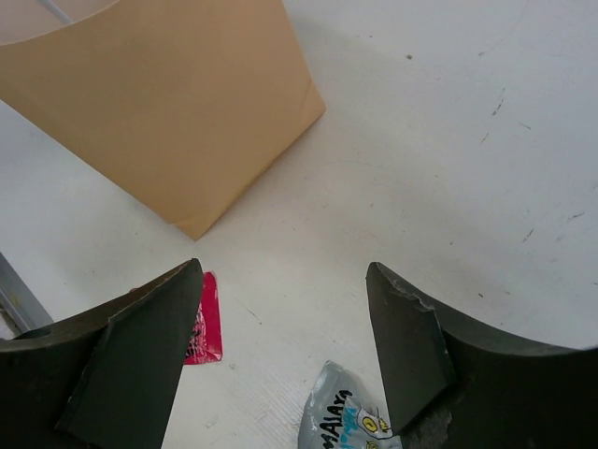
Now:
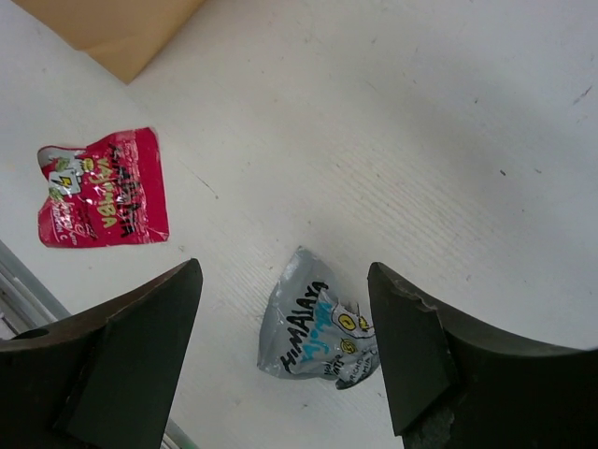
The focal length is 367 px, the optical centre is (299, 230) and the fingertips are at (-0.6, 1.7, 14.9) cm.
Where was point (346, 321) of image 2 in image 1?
[369, 423]
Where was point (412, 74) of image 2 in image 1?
[402, 226]
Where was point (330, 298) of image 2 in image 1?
[354, 404]
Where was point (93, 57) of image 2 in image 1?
[179, 227]
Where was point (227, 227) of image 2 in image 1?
[269, 347]
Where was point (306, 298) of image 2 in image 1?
[334, 406]
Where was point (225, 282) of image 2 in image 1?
[268, 395]
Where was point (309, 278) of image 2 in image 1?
[336, 387]
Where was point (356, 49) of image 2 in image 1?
[360, 211]
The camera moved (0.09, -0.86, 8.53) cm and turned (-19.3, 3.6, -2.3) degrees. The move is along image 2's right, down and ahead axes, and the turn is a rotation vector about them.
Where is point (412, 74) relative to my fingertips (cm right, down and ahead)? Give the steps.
Match in image 1: (402, 226)
Lens distortion: small, but there's too little parallax to triangulate reliably
Depth by eye: about 25.3 cm
Right of the camera = (x - centre x) * depth / focal length = (412 - 299) * 25.3 / 367 = 7.8 cm
Down from the camera = (y - centre y) * depth / focal length = (74 - 230) * 25.3 / 367 = -10.8 cm
From the fingertips = (right, down, depth) - fingertips = (7.8, -10.8, 25.3) - (-0.6, 1.7, 14.9) = (8.4, -12.5, 10.4) cm
Between the fingers? no
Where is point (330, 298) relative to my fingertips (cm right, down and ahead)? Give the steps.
Match in image 1: (354, 404)
Lens distortion: small
With the camera's turn undone = (354, 404) rotated by (19.3, -3.6, 2.3) degrees = (322, 270)
Shift in y = 270 - 298 = -28 px
Pixels from centre = 270 - 230 = 40 px
Depth = (focal length * move down - pixels from centre * move ahead) / shift = (367 * (-0.86) - 40 * 8.53) / (-28) = (-315.62 - 341.2) / (-28) = -656.82 / (-28) = 23.5 cm
Right of the camera = (x - centre x) * depth / focal length = (330 - 299) * 23.5 / 367 = 2.0 cm
Down from the camera = (y - centre y) * depth / focal length = (298 - 230) * 23.5 / 367 = 4.4 cm
From the fingertips = (right, down, depth) - fingertips = (2.0, 4.4, 23.5) - (-0.6, 1.7, 14.9) = (2.6, 2.7, 8.6) cm
Between the fingers? no
